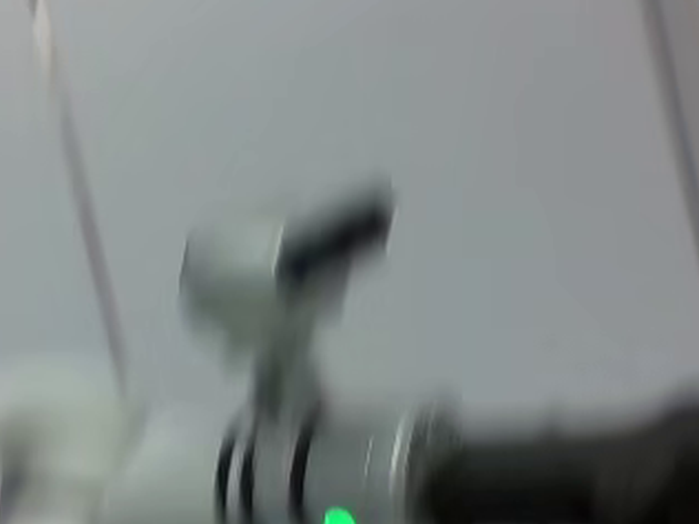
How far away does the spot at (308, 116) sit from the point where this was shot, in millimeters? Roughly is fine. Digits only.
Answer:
891
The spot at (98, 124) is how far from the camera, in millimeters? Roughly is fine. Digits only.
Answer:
857
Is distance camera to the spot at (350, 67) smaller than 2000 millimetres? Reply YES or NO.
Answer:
YES
